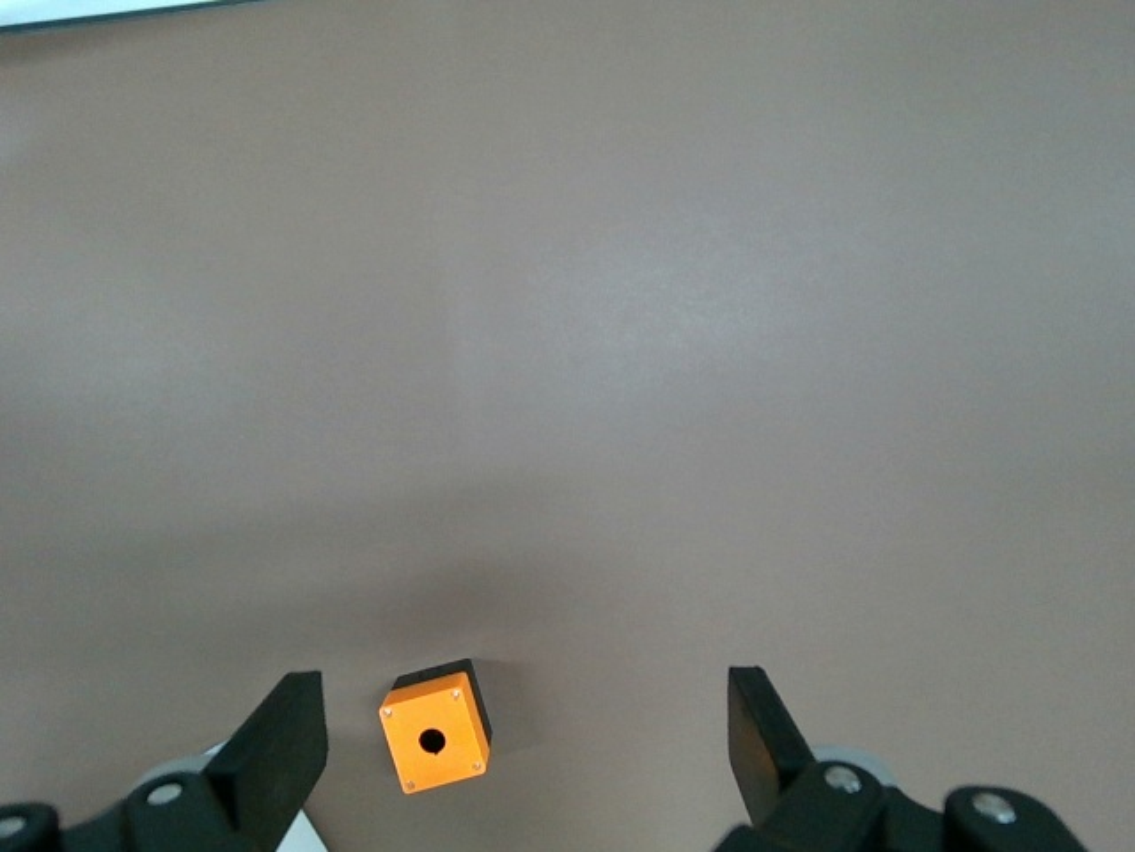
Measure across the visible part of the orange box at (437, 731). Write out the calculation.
Physical span ≈ 9.6 cm
Edges: (419, 671), (452, 781)
Span in pixels = √((452 − 419)² + (781 − 671)²) = 115 px
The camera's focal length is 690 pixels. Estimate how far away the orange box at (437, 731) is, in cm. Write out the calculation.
Distance from the camera = focal length × physical span / span in pixels = 690 × 9.6 / 115 = 57.6 cm
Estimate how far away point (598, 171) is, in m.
0.595
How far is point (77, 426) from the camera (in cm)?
60.6
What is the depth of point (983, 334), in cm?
60.7
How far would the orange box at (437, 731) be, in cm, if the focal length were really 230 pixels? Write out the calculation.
Distance from the camera = focal length × physical span / span in pixels = 230 × 9.6 / 115 = 19.2 cm
